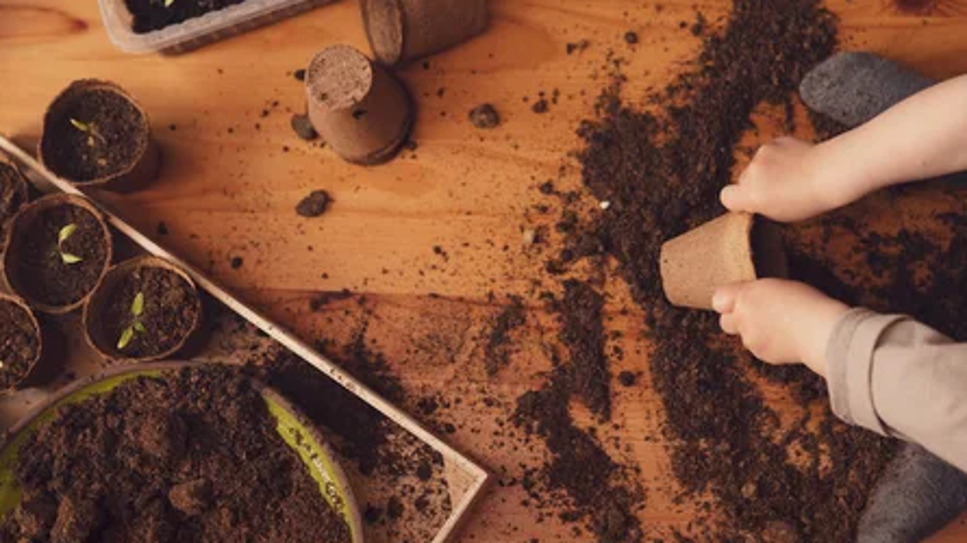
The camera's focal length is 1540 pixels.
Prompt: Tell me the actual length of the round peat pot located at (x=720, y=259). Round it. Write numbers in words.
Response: Seven centimetres

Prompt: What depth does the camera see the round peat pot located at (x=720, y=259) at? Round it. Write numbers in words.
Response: Eighty-three centimetres

